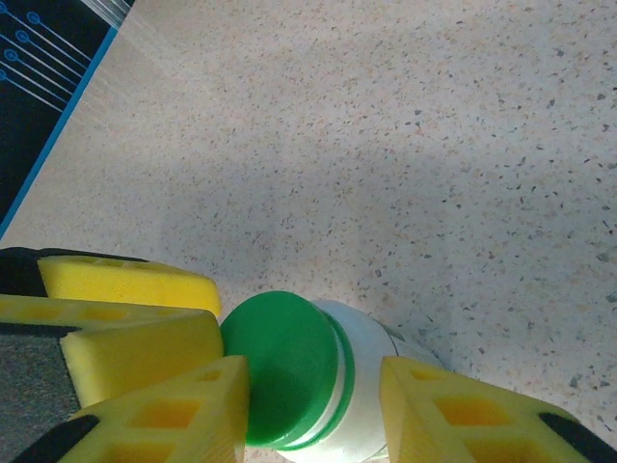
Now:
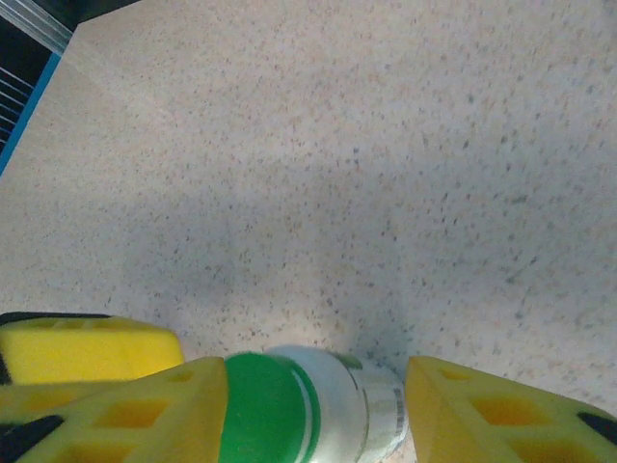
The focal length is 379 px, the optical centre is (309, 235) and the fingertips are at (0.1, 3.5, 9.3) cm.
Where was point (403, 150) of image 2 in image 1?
[473, 112]
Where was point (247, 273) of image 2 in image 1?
[288, 239]
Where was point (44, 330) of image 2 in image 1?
[85, 265]
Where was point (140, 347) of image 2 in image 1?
[178, 288]
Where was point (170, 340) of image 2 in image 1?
[208, 286]
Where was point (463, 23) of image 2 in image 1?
out of view
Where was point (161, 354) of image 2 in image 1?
[198, 296]
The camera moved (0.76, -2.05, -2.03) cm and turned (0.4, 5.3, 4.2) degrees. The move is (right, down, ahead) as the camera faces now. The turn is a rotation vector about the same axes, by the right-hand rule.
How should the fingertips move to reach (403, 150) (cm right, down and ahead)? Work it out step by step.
In image 1: (473, 112)
Lens distortion: small
Without the rotation = (473, 112) rotated by (-0.4, -5.3, -4.2) degrees = (424, 109)
Disparity in y = 109 - 150 = -41 px
Pixels from centre = 109 - 235 = -126 px
Depth = (focal length * move down - pixels from centre * move ahead) / disparity = (379 * (-2.05) - (-126) * (-2.03)) / (-41) = (-776.95 - 255.78) / (-41) = -1032.73 / (-41) = 25.2 cm
Right of the camera = (x - centre x) * depth / focal length = (403 - 309) * 25.2 / 379 = 6.3 cm
Down from the camera = (y - centre y) * depth / focal length = (150 - 235) * 25.2 / 379 = -5.7 cm
From the fingertips = (right, down, depth) - fingertips = (6.3, -5.7, 25.2) - (0.1, 3.5, 9.3) = (6.2, -9.2, 15.9) cm
Between the fingers? no
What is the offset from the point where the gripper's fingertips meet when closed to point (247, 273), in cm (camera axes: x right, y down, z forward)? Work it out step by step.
In image 1: (288, 239)
Lens distortion: small
Without the rotation = (288, 239) rotated by (-0.4, -5.3, -4.2) degrees = (253, 245)
Disparity in y = 245 - 273 = -28 px
Pixels from centre = 245 - 235 = 10 px
Depth = (focal length * move down - pixels from centre * move ahead) / disparity = (379 * (-2.05) - 10 * (-2.03)) / (-28) = (-776.95 - (-20.3)) / (-28) = -756.65 / (-28) = 27.0 cm
Right of the camera = (x - centre x) * depth / focal length = (247 - 309) * 27.0 / 379 = -4.4 cm
Down from the camera = (y - centre y) * depth / focal length = (273 - 235) * 27.0 / 379 = 2.7 cm
From the fingertips = (right, down, depth) - fingertips = (-4.4, 2.7, 27.0) - (0.1, 3.5, 9.3) = (-4.5, -0.8, 17.7) cm
Between the fingers? no
